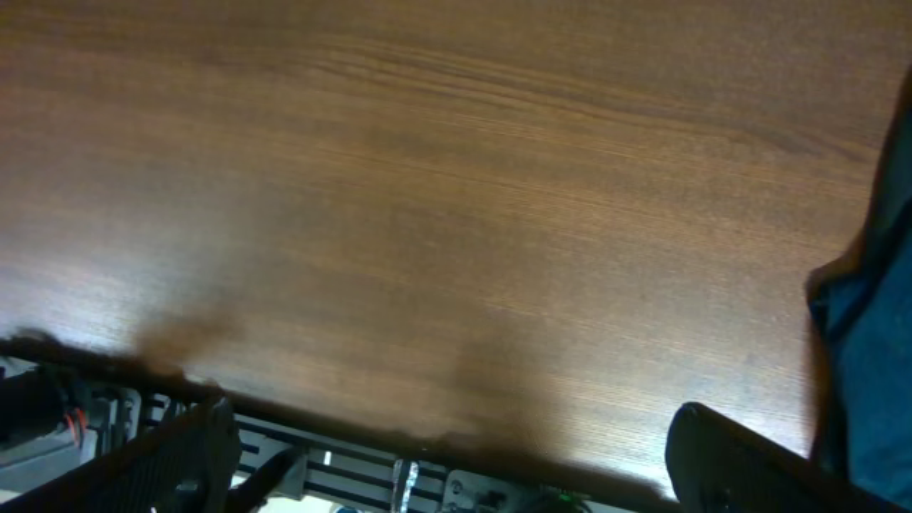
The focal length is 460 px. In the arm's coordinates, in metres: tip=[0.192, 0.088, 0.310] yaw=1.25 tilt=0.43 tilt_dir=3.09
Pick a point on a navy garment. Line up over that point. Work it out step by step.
Navy garment: pixel (859, 301)
Spot straight below the gripper: (497, 290)
Error right in the picture ≈ 0.282 m
Error up in the picture ≈ -0.001 m
Picture right, in the arm's axes = (cos(yaw), sin(yaw)) = (cos(1.25), sin(1.25)) = (0.315, 0.949)
Picture up, in the arm's axes = (-sin(yaw), cos(yaw)) = (-0.949, 0.315)
Move = error right × picture right + error up × picture up = 0.282 × (0.315, 0.949) + (-0.001) × (-0.949, 0.315) = (0.090, 0.267) m
Target = tip + move = (0.192, 0.088) + (0.090, 0.267) = (0.282, 0.355) m
Distance to move = √(0.090² + 0.267²) = 0.282 m
Already lined up (within 0.02 m)? 0.282 ≥ 0.02, so no
